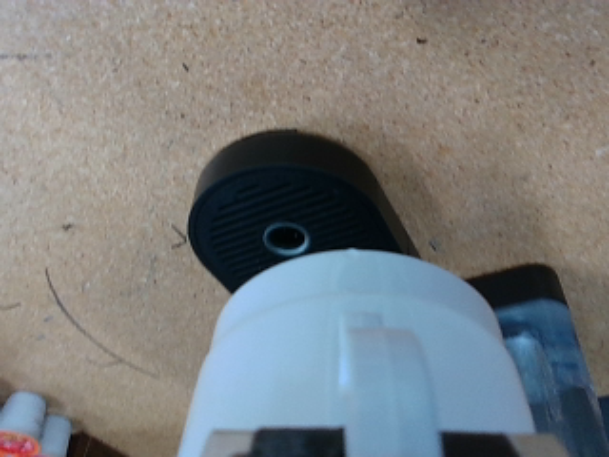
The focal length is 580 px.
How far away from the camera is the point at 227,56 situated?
0.296m

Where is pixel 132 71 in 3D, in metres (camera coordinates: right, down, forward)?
(-0.095, -0.081, 0.305)

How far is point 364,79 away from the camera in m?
0.303

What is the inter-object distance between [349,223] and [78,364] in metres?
0.318

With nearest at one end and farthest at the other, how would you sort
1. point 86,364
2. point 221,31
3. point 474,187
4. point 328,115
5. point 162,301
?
point 221,31 → point 328,115 → point 474,187 → point 162,301 → point 86,364

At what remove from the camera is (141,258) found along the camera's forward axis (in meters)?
0.412

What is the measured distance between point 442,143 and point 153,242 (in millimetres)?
204

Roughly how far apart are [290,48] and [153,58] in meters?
0.071

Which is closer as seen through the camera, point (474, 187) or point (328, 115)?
point (328, 115)

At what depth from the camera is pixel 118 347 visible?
0.497 m

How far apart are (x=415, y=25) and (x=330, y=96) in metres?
0.057

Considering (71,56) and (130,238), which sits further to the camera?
(130,238)

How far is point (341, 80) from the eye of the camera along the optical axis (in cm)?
30.4

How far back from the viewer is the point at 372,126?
32.4 cm

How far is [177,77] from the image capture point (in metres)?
0.306

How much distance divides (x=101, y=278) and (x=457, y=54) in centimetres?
29.5

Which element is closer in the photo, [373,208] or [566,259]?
[373,208]

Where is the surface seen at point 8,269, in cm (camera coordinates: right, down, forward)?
(-22.2, 3.0, 42.6)

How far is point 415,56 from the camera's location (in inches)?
11.52

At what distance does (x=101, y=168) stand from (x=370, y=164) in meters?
0.162

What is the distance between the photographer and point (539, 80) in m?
0.300

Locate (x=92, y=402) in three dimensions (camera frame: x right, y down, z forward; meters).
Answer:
(-0.216, 0.170, 0.569)

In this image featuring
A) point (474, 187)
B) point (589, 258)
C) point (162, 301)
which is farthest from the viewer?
point (162, 301)
